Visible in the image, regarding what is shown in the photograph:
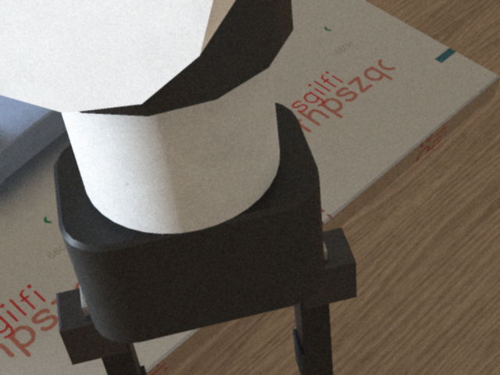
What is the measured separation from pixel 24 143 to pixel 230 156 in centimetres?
58.2

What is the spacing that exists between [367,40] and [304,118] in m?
0.138

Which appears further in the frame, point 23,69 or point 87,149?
point 87,149

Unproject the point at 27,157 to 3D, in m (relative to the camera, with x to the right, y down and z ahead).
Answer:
(-0.203, -0.027, 0.832)

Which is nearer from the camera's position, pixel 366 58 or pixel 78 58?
pixel 78 58

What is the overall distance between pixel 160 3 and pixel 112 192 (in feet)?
0.345

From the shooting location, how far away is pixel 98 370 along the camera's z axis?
692mm

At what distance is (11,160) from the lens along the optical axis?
0.814m

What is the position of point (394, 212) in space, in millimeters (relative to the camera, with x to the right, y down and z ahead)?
(298, 52, 1873)

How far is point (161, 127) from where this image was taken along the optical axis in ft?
0.837

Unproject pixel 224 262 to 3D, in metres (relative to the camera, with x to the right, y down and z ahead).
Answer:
(-0.008, 0.025, 0.304)

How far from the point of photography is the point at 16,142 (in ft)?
2.650

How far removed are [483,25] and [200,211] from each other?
6.997ft

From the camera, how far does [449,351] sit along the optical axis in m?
1.657

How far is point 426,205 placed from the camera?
1.888 meters

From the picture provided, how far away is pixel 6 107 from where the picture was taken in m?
0.877

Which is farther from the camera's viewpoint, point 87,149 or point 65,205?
point 65,205

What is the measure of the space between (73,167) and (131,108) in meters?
0.084

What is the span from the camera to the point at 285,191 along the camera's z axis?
0.979 feet

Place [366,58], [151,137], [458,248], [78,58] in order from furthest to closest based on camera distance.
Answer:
[458,248] > [366,58] > [151,137] > [78,58]

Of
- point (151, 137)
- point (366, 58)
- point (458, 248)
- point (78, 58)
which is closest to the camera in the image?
point (78, 58)

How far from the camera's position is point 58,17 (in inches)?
7.85
